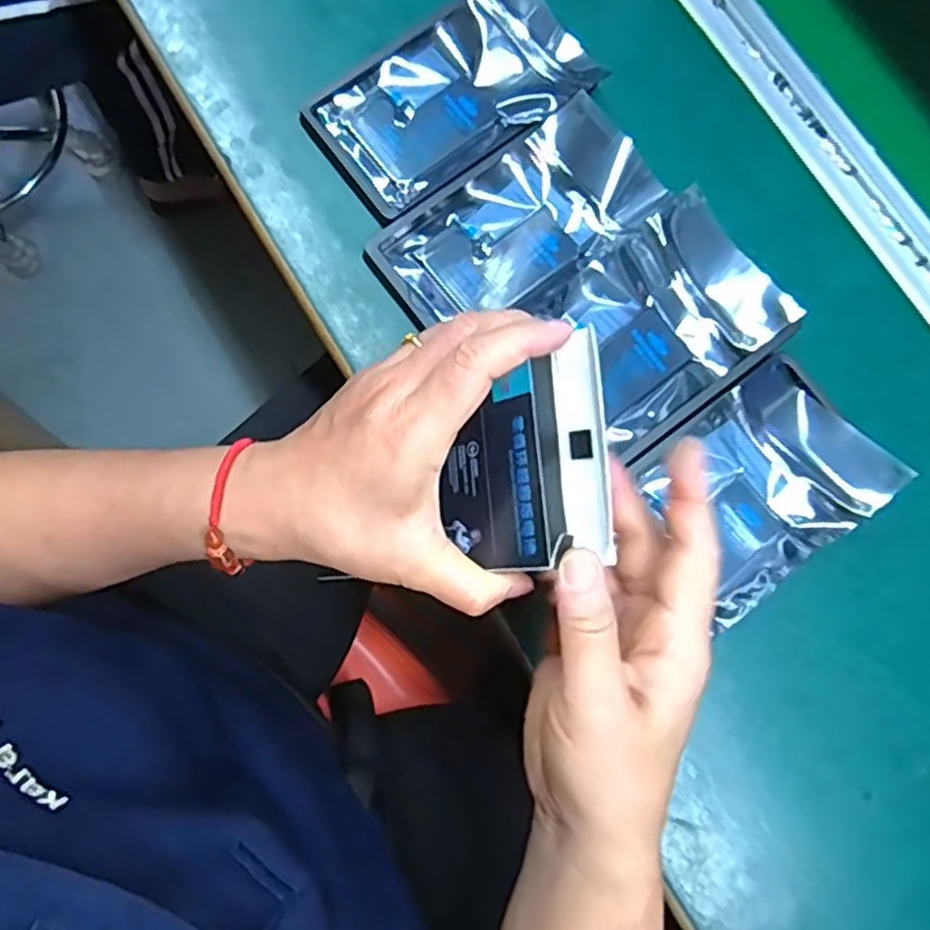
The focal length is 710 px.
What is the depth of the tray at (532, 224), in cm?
40.4
